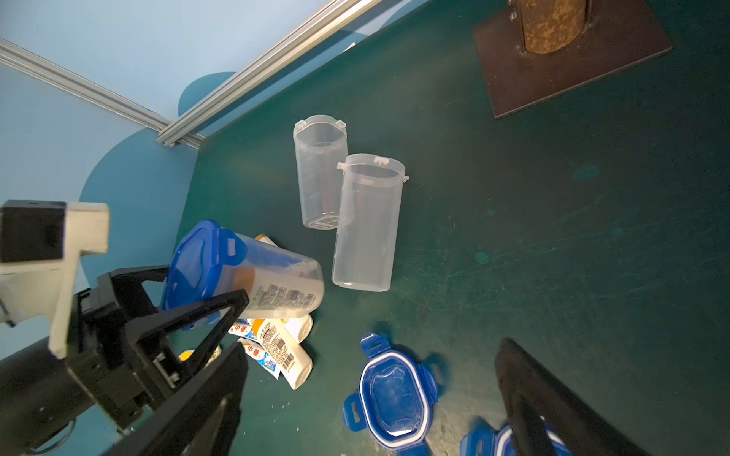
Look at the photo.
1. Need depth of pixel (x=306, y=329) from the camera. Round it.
0.36 meters
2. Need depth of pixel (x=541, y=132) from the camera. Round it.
0.27 meters
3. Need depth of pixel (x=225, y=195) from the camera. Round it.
0.63 meters
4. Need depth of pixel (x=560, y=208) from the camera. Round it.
0.24 meters
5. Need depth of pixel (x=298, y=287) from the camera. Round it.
0.29 meters
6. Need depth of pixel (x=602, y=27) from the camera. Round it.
0.26 meters
